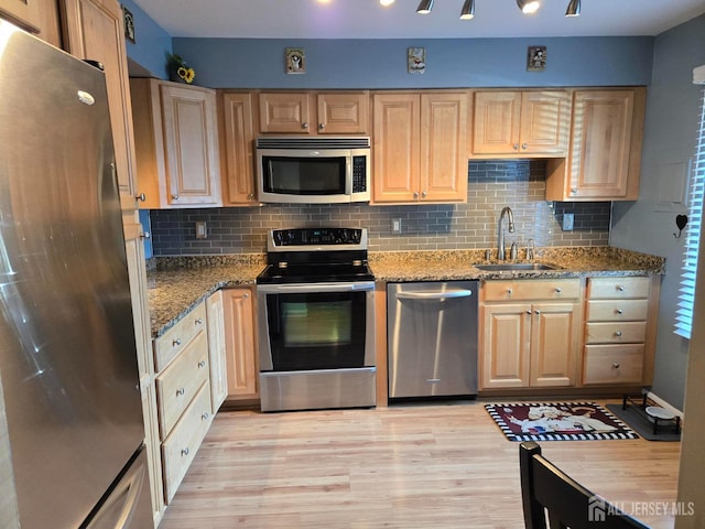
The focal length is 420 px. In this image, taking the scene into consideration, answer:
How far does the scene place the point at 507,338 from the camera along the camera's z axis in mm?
2934

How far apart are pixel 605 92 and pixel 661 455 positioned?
240 cm

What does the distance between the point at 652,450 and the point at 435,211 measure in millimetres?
2065

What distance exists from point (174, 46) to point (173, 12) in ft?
1.34

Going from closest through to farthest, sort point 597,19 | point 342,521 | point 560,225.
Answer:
point 342,521 < point 597,19 < point 560,225

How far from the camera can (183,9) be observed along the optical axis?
239 cm

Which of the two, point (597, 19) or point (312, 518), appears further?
point (597, 19)

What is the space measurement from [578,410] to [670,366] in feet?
2.20

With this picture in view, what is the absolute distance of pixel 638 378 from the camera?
2.99m

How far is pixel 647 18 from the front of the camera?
2.62 m

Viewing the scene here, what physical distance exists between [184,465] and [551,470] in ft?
5.94

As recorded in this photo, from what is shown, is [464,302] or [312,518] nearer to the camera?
[312,518]

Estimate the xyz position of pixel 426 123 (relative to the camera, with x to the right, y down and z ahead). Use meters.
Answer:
(0.53, -1.00, 2.97)

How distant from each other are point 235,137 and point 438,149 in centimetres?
144

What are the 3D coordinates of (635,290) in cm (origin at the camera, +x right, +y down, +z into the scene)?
(197, 18, 290)

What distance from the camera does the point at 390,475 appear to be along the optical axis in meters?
2.22

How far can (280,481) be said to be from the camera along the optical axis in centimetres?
221

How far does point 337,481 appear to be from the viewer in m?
2.19

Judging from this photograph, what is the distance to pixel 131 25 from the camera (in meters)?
2.25

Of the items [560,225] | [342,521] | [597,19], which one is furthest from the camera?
[560,225]

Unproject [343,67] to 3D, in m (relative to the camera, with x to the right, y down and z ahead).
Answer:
(-0.06, -1.36, 2.89)

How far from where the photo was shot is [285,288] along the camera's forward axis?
2.76m
